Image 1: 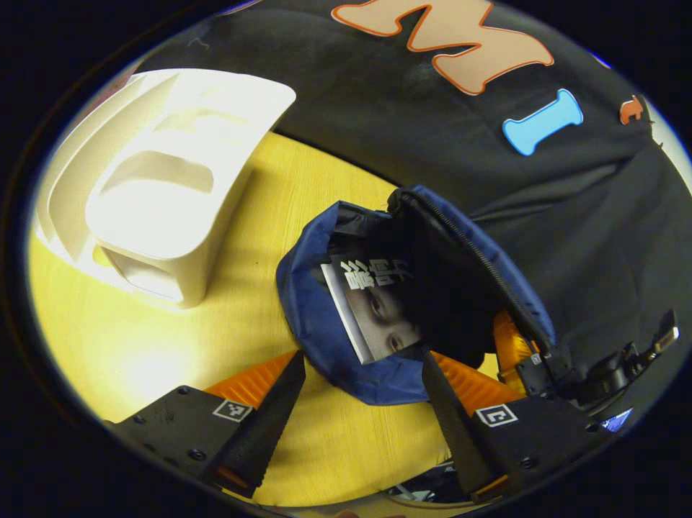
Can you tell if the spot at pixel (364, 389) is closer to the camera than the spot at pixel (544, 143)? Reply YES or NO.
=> YES.
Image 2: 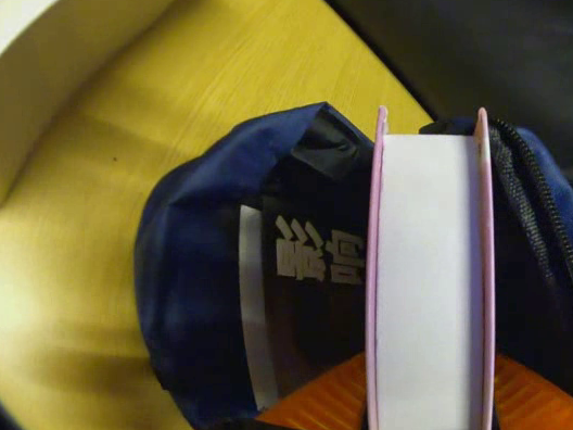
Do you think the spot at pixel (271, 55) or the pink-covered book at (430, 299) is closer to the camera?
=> pink-covered book at (430, 299)
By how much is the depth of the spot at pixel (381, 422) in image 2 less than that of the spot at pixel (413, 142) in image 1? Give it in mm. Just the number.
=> 315
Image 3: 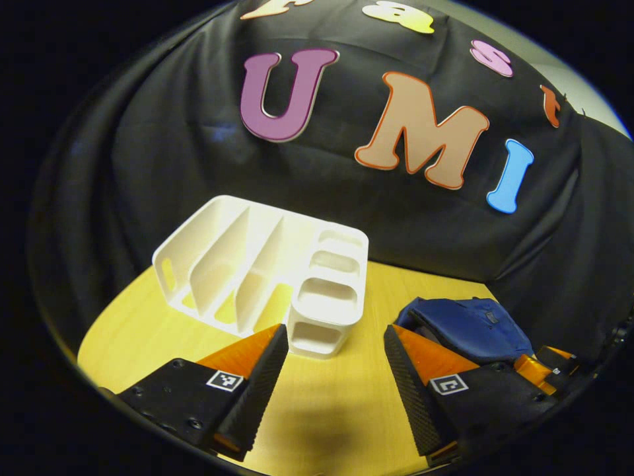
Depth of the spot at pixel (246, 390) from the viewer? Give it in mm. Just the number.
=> 64
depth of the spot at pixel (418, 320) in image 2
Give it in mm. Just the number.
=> 94
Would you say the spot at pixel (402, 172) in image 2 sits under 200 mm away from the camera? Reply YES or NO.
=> YES.
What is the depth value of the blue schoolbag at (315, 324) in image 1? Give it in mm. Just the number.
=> 254
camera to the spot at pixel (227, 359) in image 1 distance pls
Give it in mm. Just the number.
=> 201
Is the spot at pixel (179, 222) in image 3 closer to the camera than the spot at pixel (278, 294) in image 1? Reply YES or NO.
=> NO.
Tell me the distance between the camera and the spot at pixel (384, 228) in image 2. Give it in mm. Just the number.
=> 106
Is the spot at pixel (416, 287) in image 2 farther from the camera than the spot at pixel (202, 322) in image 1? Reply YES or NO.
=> NO.
